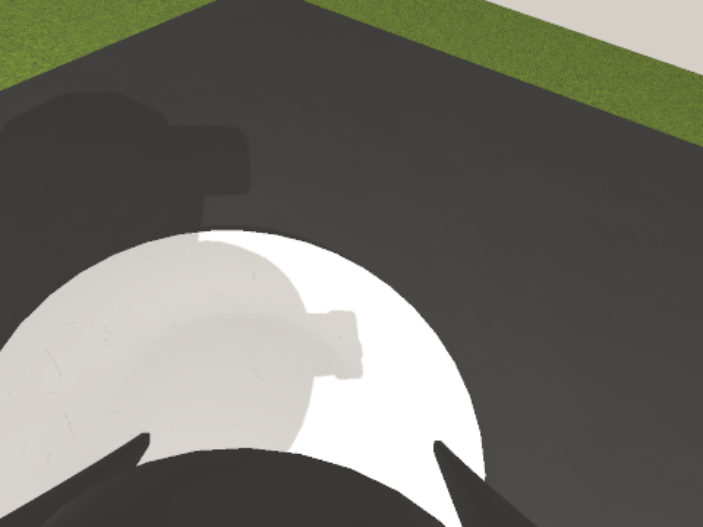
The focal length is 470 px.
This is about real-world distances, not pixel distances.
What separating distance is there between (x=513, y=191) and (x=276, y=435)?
0.321 meters

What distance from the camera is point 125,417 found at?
0.208m

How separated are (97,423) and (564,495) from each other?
0.752ft

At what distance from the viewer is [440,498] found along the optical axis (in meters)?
0.211

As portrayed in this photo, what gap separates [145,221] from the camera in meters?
0.299

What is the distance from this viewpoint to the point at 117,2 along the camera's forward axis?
2.345 m

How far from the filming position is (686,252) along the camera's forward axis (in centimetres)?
44.2

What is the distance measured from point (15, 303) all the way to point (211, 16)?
44.9cm

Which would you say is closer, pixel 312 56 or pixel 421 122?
pixel 421 122

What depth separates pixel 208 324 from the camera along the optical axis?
254 mm

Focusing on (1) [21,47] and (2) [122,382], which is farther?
(1) [21,47]

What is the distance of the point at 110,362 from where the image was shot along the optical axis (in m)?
0.221

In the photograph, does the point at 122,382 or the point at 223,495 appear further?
the point at 122,382

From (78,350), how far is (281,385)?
0.100 meters

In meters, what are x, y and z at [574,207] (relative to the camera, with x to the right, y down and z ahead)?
(0.201, -0.051, 0.449)

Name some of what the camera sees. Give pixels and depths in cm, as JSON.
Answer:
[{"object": "plate", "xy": [217, 372], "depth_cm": 23.6}]

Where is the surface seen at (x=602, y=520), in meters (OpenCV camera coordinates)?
(0.122, 0.126, 0.244)

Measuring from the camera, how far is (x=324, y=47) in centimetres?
56.7
